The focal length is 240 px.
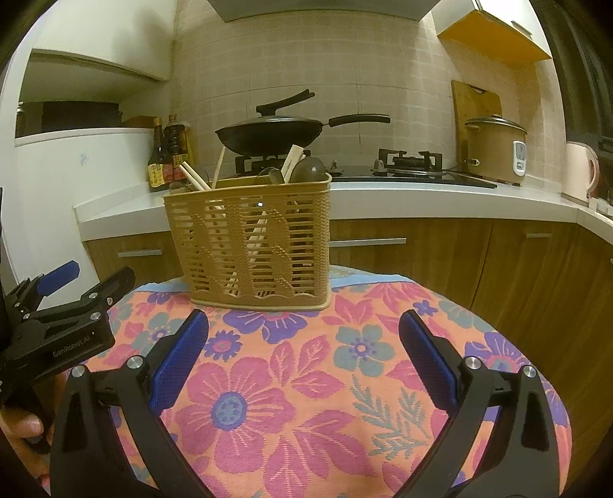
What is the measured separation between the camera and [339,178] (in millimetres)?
447

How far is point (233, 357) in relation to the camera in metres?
0.204

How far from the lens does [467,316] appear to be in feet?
0.730

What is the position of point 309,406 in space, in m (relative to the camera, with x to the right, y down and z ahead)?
(0.004, 0.123, 0.155)

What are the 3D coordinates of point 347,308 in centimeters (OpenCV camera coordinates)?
(4.9, 6.9, 26.6)

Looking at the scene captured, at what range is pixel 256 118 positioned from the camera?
535 millimetres

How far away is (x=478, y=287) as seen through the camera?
456 mm

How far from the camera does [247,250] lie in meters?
0.240

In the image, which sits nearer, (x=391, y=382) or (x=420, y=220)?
(x=391, y=382)

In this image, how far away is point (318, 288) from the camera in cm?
25.9

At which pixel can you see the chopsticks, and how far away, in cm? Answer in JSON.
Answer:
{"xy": [195, 176], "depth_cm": 23.4}

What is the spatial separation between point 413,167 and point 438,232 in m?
0.278

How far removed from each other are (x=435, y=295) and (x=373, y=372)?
0.484 feet

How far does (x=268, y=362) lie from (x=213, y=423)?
3.14 inches

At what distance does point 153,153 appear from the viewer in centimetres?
65.9

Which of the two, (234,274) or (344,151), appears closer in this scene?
(234,274)

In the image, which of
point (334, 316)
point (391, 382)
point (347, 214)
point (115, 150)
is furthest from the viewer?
point (115, 150)

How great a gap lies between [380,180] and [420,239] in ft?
0.462
